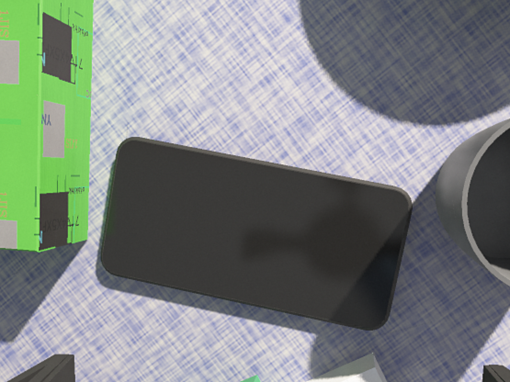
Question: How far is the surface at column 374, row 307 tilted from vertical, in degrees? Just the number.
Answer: 90

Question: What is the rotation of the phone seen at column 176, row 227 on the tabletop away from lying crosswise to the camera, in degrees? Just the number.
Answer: 11

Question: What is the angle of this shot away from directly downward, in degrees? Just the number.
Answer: 10

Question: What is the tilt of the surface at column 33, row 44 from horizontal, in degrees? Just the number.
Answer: 0

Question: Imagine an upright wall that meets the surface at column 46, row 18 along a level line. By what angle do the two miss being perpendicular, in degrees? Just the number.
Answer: 89

